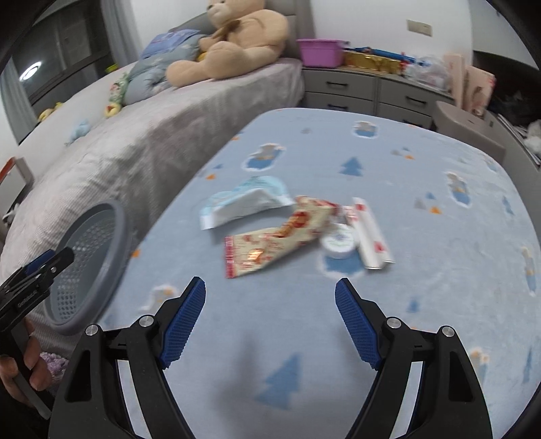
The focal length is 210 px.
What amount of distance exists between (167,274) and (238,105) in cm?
73.3

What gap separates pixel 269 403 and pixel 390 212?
0.247 meters

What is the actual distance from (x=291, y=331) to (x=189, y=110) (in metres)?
0.671

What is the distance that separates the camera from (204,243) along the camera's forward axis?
0.242 meters

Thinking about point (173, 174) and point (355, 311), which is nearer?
point (355, 311)

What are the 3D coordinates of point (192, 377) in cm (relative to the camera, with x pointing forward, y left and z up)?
(14.4, 7.2, -14.0)

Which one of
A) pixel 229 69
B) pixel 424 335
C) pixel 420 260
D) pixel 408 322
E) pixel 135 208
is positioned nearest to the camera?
pixel 424 335

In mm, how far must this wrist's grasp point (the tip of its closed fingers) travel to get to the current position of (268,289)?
71

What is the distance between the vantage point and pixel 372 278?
0.605 ft

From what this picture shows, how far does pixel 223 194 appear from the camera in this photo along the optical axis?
0.262 metres

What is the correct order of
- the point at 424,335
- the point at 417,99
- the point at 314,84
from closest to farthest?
the point at 424,335 → the point at 417,99 → the point at 314,84

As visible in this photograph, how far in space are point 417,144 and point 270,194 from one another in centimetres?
34.0

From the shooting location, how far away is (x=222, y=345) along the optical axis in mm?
164

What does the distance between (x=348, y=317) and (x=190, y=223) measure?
234 mm

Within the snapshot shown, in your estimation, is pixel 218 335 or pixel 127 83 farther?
pixel 127 83

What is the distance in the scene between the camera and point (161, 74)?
0.996 metres

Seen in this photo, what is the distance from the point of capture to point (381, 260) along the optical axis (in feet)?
0.590

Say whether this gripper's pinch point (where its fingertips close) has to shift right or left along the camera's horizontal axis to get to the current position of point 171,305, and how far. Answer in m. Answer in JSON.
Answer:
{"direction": "left", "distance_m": 0.047}

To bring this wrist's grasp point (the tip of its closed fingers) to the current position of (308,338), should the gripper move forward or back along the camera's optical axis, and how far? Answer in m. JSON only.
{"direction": "forward", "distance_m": 0.030}

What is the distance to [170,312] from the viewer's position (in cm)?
7.8

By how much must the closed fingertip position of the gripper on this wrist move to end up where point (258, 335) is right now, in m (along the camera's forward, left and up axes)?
(0.038, 0.012, -0.061)

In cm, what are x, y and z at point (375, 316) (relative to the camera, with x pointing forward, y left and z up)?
(7.7, -4.6, -4.0)

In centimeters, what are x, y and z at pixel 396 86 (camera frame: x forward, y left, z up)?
(79.0, -68.7, 76.8)

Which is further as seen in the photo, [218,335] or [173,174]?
[173,174]

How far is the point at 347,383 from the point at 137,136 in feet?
2.181

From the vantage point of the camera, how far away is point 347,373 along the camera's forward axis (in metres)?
0.133

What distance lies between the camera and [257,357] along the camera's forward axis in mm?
154
